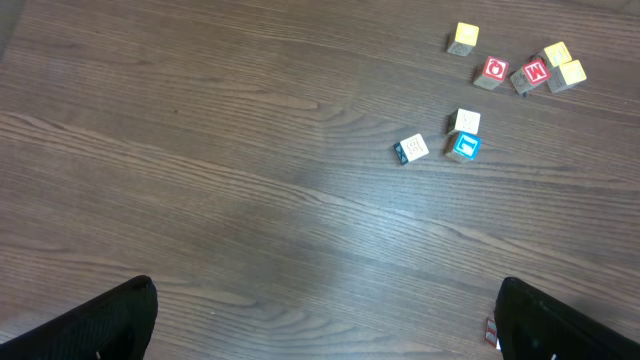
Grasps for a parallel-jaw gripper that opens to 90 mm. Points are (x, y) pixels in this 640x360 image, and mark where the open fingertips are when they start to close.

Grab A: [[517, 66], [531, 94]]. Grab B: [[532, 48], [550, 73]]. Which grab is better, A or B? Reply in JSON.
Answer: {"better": "A", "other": "misses"}

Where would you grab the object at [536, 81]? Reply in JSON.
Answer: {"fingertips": [[509, 63], [541, 95]]}

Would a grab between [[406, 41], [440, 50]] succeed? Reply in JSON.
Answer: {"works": false, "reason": "misses"}

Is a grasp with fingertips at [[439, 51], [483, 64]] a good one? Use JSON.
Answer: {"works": false, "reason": "blocked"}

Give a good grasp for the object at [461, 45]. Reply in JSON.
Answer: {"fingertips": [[442, 38], [476, 48]]}

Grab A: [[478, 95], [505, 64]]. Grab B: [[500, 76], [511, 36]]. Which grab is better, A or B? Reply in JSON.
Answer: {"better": "A", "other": "finger_hits_object"}

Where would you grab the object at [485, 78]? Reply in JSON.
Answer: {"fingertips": [[479, 53], [501, 99]]}

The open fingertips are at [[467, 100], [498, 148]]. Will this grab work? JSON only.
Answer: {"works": false, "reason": "slips"}

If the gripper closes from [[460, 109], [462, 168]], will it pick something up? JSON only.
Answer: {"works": true}

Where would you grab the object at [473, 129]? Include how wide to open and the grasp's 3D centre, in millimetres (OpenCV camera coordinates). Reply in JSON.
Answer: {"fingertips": [[444, 113], [474, 162]], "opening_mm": 80, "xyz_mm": [193, -61, 453]}

